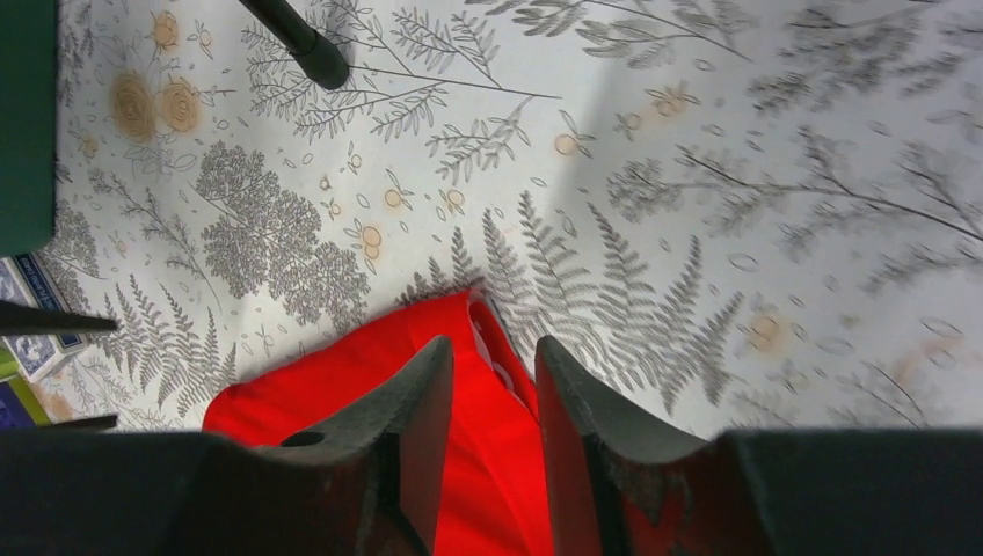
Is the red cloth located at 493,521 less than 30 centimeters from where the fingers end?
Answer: Yep.
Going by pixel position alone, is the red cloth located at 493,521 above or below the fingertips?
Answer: Below.
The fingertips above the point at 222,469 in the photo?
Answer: Yep.
